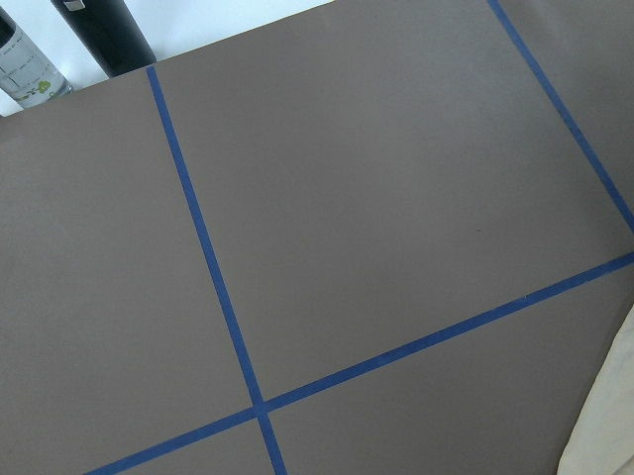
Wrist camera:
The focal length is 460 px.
Between the spot at pixel x=539, y=282 and the spot at pixel x=157, y=58, the nearer to the camera turns out to be the spot at pixel x=539, y=282.
As far as I can tell, the spot at pixel x=171, y=354 is eighteen inches from the camera.
In camera coordinates, the spot at pixel x=138, y=399 has a depth of seventeen inches.
The vector from the spot at pixel x=450, y=209 to the spot at pixel x=381, y=416 has a length of nine inches.
Between the spot at pixel x=450, y=209 and the spot at pixel x=381, y=416, the one that comes first in depth is the spot at pixel x=381, y=416.
